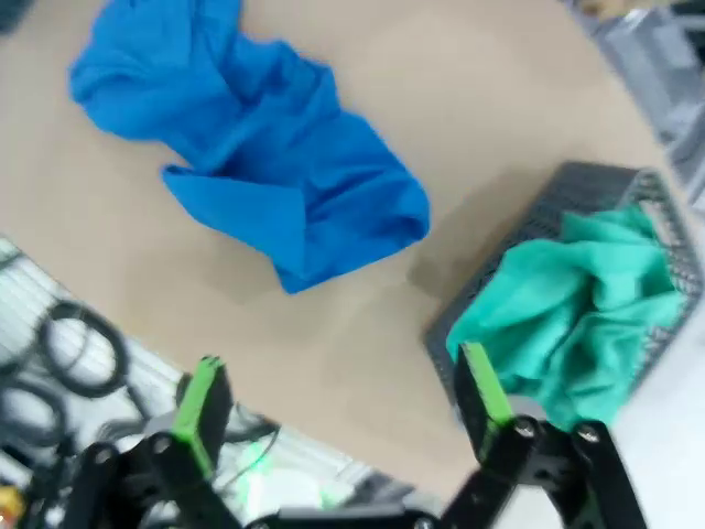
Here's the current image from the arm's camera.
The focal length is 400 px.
Seen from the camera, the point at (x=237, y=466) lies at a depth of 0.664 m.
Seen from the camera, the point at (x=532, y=66) lies at a depth of 0.352 m.
Seen from the camera, the point at (x=56, y=41) lies at a depth of 0.274 m.
Seen from the camera, the point at (x=378, y=420) lies at a depth of 0.484 m.
Seen from the camera, the point at (x=277, y=119) lies at a depth of 0.276 m.
